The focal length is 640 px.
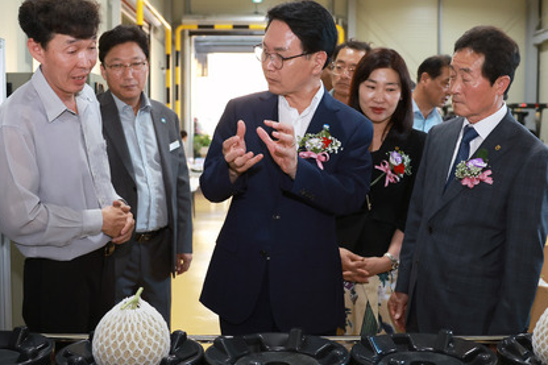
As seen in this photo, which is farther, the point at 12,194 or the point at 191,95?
the point at 191,95

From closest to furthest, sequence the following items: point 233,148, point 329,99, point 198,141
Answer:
point 233,148 → point 329,99 → point 198,141

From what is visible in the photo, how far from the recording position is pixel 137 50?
280cm

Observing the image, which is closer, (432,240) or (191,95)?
(432,240)

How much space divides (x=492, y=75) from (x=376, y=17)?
11893 millimetres

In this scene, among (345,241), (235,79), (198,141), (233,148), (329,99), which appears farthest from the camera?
(235,79)

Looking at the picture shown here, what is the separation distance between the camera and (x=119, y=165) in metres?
2.68

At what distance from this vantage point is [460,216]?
72.0 inches

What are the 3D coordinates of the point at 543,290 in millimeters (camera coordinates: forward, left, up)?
(1852, -782, -313)

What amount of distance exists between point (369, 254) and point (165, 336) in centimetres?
147

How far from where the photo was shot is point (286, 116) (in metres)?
1.81

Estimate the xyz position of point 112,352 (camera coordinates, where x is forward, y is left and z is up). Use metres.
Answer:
(0.93, 0.23, -0.25)

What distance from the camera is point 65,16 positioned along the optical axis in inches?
71.7

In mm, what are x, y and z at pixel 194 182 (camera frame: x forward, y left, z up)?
(7206, 891, -1)

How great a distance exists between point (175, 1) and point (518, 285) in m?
12.6

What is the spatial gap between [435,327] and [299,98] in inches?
31.0

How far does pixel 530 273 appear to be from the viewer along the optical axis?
5.58ft

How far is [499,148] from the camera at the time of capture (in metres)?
1.81

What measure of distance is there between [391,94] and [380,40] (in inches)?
451

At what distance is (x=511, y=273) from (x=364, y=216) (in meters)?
0.72

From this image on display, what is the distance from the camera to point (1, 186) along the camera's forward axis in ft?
5.81

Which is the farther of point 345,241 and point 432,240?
point 345,241

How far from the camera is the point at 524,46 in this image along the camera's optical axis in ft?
44.2
